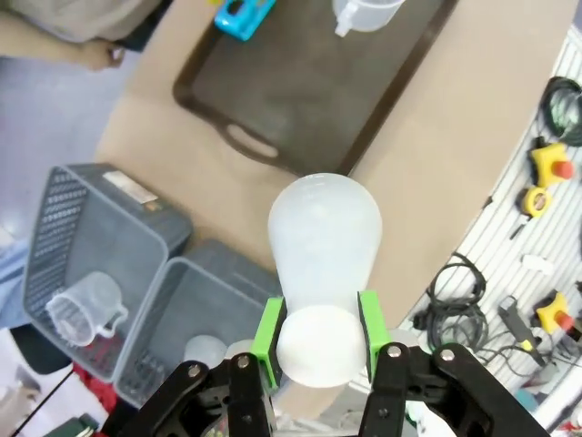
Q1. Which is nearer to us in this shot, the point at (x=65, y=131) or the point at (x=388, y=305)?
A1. The point at (x=388, y=305)

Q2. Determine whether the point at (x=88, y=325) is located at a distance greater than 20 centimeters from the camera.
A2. Yes

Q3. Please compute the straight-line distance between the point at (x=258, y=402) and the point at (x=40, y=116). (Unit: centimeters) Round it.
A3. 204 centimeters

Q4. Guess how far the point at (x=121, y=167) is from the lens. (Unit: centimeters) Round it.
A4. 49 centimeters

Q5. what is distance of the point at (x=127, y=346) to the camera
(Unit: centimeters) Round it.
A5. 43 centimeters

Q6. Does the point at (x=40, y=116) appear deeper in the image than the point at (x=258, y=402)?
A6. Yes

